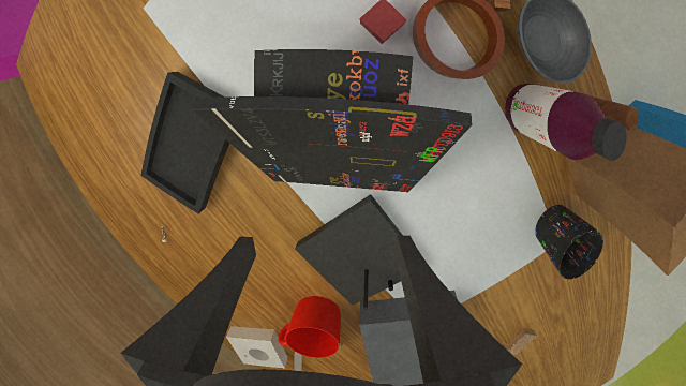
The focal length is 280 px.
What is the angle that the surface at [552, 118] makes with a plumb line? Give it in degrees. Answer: 1
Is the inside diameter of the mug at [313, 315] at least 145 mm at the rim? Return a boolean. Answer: false
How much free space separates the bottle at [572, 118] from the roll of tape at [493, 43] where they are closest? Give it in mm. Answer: 41
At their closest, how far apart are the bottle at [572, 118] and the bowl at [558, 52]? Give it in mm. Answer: 7
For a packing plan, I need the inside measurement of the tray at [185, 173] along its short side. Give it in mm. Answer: 88
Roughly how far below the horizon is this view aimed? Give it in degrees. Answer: 66
